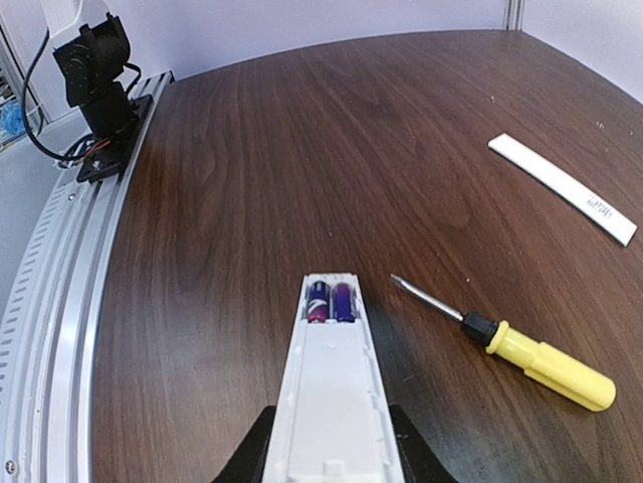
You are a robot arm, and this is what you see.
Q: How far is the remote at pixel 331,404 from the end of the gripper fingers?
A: It measures 1.6 cm.
